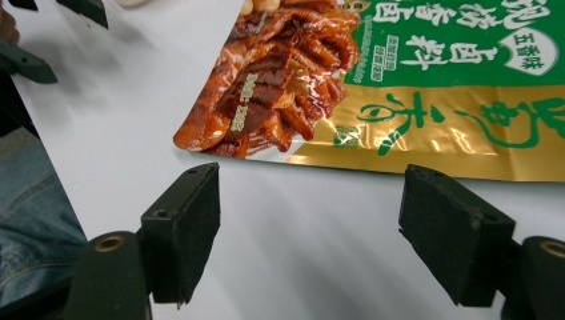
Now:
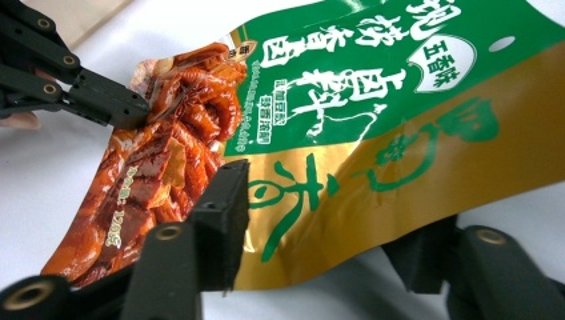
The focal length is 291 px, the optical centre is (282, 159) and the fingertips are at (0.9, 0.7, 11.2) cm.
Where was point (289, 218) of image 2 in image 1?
[400, 130]
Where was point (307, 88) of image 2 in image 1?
[414, 48]
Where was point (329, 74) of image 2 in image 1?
[433, 42]
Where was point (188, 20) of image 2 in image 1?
out of view
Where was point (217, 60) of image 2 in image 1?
[331, 8]
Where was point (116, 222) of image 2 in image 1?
[240, 113]
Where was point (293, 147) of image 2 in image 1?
[402, 85]
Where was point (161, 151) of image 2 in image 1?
[282, 67]
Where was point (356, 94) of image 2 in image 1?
[454, 58]
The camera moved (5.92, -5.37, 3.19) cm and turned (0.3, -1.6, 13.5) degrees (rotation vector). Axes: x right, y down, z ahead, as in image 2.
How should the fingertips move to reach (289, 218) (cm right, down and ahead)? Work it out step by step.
Same point in image 1: (400, 130)
Lens distortion: small
With the camera's turn undone = (400, 130) rotated by (-0.3, 1.6, -13.5) degrees = (399, 103)
Shift in y = 103 - 218 = -115 px
Pixels from centre = 103 - 159 = -56 px
Depth = (focal length × move down - pixels from centre × move ahead) / shift = (291 × (-5.37) - (-56) × 3.19) / (-115) = (-1562.67 - (-178.64)) / (-115) = -1384.03 / (-115) = 12.0 cm
Right of the camera = (x - centre x) × depth / focal length = (289 - 282) × 12.0 / 291 = 0.3 cm
Down from the camera = (y - centre y) × depth / focal length = (218 - 159) × 12.0 / 291 = 2.4 cm
Offset = (right, down, depth) - fingertips = (0.3, 2.4, 12.0) - (0.9, 0.7, 11.2) = (-0.6, 1.7, 0.8) cm
If I closed now, would that point be between the fingertips? no
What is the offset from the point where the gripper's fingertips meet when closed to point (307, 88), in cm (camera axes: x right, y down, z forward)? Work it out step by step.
Same point in image 1: (414, 48)
Lens distortion: small
With the camera's turn undone = (414, 48) rotated by (-0.3, 1.6, -13.5) degrees = (394, 19)
Shift in x = 394 - 307 = 87 px
Pixels from centre = 394 - 282 = 112 px
Depth = (focal length × move right - pixels from centre × move ahead) / shift = (291 × 5.92 - 112 × 3.19) / 87 = (1722.72 - 357.28) / 87 = 1365.44 / 87 = 15.7 cm
Right of the camera = (x - centre x) × depth / focal length = (307 - 282) × 15.7 / 291 = 1.3 cm
Down from the camera = (y - centre y) × depth / focal length = (88 - 159) × 15.7 / 291 = -3.8 cm
Offset = (right, down, depth) - fingertips = (1.3, -3.8, 15.7) - (0.9, 0.7, 11.2) = (0.4, -4.5, 4.5) cm
If I closed now, would that point be between the fingertips? no
